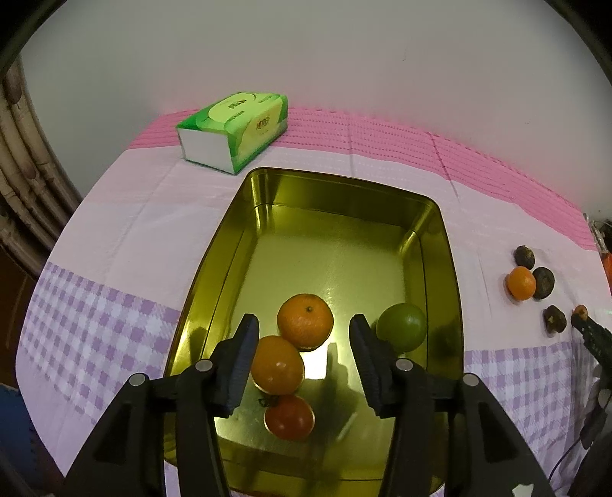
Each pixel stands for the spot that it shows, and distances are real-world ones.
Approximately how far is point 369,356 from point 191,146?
12.03 inches

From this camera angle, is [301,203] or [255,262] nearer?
[255,262]

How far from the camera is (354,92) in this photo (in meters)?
0.338

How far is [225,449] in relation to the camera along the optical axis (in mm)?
121

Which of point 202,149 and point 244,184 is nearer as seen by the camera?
point 244,184

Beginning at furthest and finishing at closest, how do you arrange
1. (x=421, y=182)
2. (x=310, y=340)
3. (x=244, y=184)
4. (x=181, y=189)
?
(x=421, y=182)
(x=181, y=189)
(x=244, y=184)
(x=310, y=340)

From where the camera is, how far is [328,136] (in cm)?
32.6

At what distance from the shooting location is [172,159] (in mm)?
289

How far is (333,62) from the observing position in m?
0.296

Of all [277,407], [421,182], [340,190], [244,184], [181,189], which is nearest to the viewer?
[277,407]

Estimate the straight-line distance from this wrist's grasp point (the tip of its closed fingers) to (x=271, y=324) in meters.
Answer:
0.052

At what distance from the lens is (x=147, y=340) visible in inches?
6.13

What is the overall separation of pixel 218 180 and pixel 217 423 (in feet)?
0.832

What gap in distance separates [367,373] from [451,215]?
252mm

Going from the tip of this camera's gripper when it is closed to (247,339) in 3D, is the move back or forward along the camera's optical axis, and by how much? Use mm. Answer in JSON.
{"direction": "back", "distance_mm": 34}

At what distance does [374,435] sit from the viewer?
0.131 metres

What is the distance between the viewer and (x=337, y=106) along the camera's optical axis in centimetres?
36.7

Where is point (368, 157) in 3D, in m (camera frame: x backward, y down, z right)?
(-0.299, -0.142, 0.089)

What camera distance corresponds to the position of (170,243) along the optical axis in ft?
0.685

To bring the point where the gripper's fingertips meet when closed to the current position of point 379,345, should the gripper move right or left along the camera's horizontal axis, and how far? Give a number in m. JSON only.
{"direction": "right", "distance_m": 0.031}

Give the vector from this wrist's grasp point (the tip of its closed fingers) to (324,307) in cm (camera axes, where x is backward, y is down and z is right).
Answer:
(-2.7, -0.2, 1.4)

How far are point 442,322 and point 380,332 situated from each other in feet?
0.167

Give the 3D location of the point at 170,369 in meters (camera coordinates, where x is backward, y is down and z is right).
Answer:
(-0.109, 0.063, -0.077)

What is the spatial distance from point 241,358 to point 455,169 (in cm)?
40.0

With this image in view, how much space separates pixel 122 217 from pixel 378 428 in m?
0.344

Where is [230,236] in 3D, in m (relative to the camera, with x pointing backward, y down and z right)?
(-0.184, -0.019, -0.059)

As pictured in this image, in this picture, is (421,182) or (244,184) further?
(421,182)
